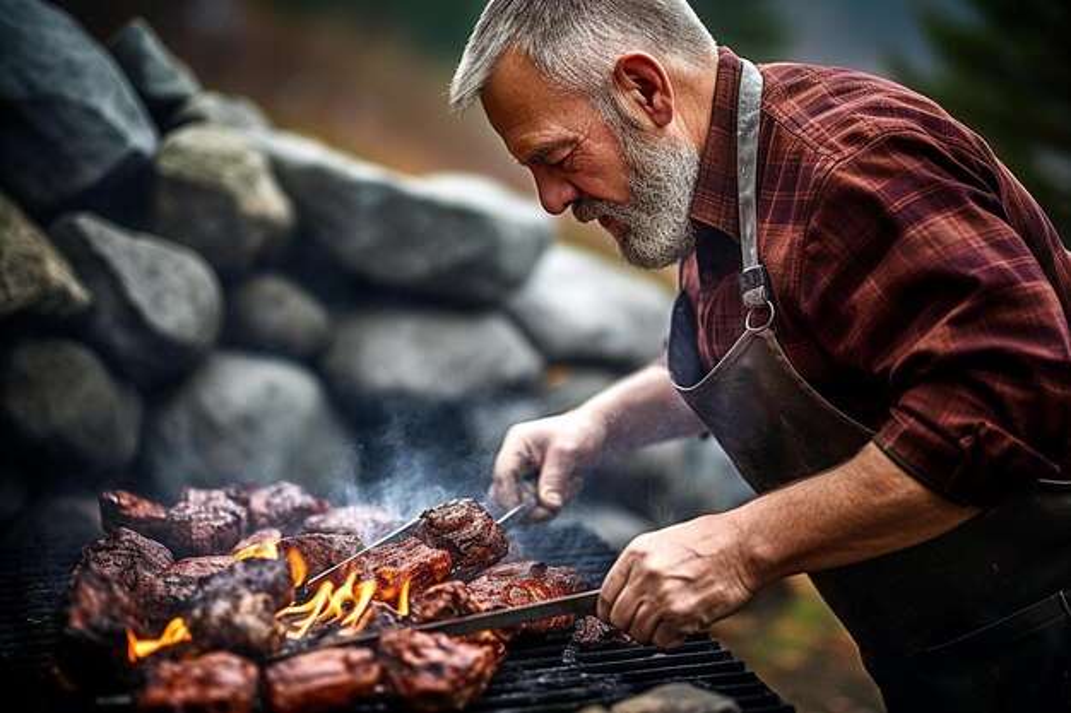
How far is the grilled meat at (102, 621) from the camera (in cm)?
240.6
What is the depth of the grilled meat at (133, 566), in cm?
307.2
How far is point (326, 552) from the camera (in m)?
3.254
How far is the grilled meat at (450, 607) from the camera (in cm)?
277.9
